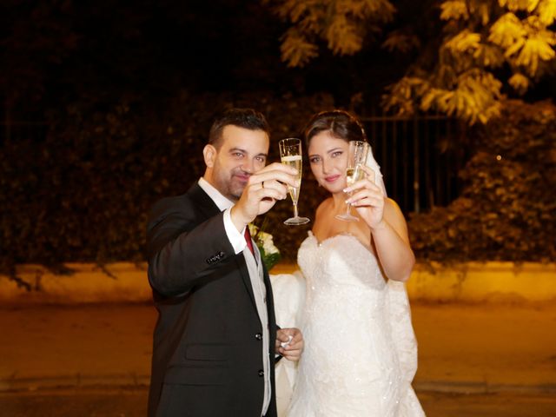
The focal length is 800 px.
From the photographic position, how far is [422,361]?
25.2 ft

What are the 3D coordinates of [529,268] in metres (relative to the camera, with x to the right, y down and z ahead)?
(3.22, 0.76, 10.27)

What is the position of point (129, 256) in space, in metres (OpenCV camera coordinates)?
(-1.97, 0.64, 10.67)

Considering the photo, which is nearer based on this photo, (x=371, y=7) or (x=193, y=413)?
(x=193, y=413)

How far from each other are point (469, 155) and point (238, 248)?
28.4 ft

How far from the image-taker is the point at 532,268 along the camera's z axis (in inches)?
404

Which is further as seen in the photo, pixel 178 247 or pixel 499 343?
pixel 499 343

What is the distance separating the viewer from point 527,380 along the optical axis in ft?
23.5

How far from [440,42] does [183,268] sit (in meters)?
8.50

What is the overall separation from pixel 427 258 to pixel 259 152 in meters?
7.58

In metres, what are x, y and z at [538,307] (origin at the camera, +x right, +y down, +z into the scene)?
(3.23, 1.24, 9.95)

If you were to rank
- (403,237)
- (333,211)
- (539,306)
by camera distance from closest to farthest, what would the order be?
(403,237) → (333,211) → (539,306)

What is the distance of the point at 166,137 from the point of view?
1054 centimetres

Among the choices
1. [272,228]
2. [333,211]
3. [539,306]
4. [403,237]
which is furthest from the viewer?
[539,306]

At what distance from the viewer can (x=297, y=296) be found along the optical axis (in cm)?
446

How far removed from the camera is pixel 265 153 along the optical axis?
130 inches

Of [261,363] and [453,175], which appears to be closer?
[261,363]

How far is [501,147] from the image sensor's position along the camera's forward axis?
1038 cm

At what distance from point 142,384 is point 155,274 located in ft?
15.8

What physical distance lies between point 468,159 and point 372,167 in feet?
23.0

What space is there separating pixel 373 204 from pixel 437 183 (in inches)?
331

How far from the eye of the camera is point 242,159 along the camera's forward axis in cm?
323

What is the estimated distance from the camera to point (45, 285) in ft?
34.6
